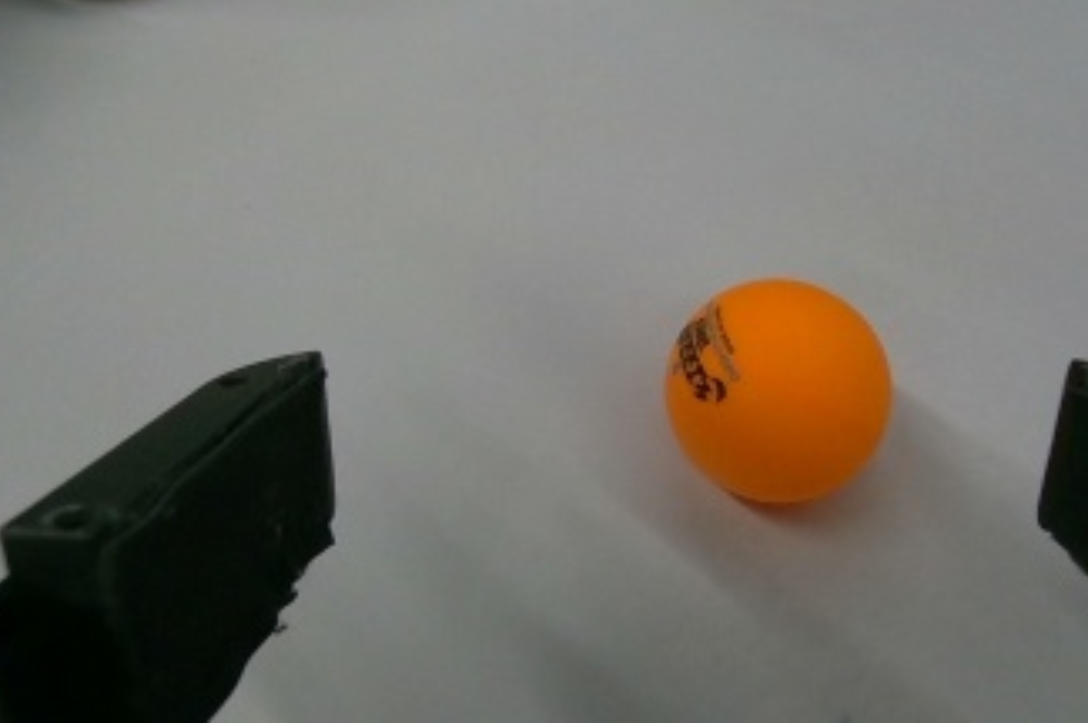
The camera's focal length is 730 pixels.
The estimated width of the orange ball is 37mm.
